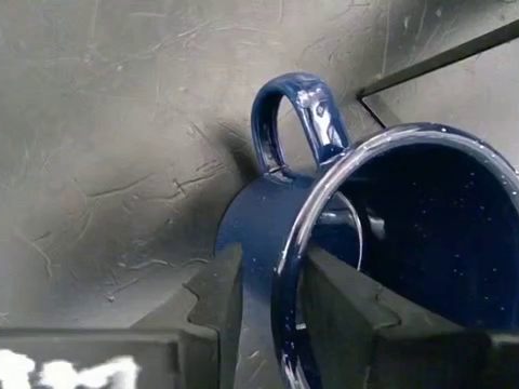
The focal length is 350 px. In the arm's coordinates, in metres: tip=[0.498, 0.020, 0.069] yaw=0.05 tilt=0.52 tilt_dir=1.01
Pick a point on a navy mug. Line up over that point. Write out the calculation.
Navy mug: pixel (412, 203)
Where the gripper would land: (269, 254)
Error right in the picture ≈ 0.074 m
Error up in the picture ≈ 0.017 m
Picture right, in the arm's axes = (cos(yaw), sin(yaw)) = (cos(0.05), sin(0.05)) = (0.999, 0.050)
Picture up, in the arm's axes = (-sin(yaw), cos(yaw)) = (-0.050, 0.999)
Move = error right · picture right + error up · picture up = 0.074 · (0.999, 0.050) + 0.017 · (-0.050, 0.999) = (0.073, 0.021) m
New position = tip + move = (0.498, 0.020) + (0.073, 0.021) = (0.571, 0.041) m
Distance to move = √(0.073² + 0.021²) = 0.076 m
Lined up before the move (within 0.02 m)? 0.076 ≥ 0.02, so no
